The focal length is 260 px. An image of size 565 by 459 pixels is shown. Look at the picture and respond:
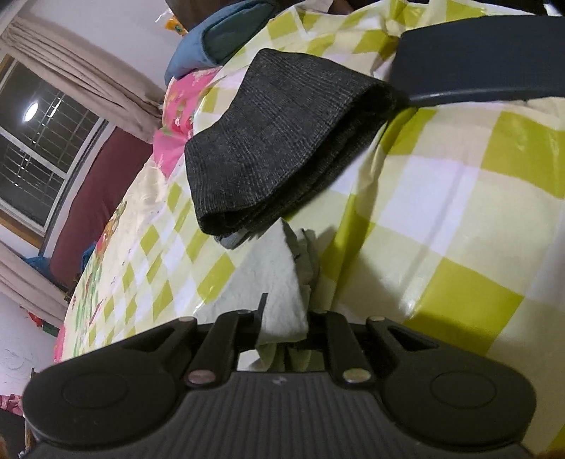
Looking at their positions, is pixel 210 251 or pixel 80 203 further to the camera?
pixel 80 203

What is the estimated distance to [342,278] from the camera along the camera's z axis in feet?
0.54

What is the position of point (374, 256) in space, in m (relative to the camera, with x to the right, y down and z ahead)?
(0.059, 0.011, 0.153)

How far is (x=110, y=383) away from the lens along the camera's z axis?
1.83 inches

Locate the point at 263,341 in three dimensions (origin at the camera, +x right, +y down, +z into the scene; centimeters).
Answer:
(-0.5, 3.8, 9.0)

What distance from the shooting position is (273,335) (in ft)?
0.30

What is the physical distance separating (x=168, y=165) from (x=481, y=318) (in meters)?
0.65

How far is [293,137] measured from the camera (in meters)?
0.22

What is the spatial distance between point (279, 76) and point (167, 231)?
348 mm

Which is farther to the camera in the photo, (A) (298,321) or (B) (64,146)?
(B) (64,146)

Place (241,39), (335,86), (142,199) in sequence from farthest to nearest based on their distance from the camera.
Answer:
1. (142,199)
2. (241,39)
3. (335,86)

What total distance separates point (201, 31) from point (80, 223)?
2066 millimetres

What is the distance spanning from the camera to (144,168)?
3.208ft

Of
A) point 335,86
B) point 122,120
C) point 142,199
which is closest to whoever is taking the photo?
point 335,86

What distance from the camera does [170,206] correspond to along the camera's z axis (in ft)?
1.68

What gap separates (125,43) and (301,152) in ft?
7.50

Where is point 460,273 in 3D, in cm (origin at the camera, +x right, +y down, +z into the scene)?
(8.8, 1.7, 10.5)

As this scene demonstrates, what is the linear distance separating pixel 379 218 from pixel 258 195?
100 mm

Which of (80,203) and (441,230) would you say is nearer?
(441,230)

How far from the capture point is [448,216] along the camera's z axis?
122mm

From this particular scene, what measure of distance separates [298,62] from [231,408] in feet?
1.05

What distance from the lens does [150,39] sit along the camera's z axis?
146.2 cm

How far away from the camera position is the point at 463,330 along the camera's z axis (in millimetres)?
92
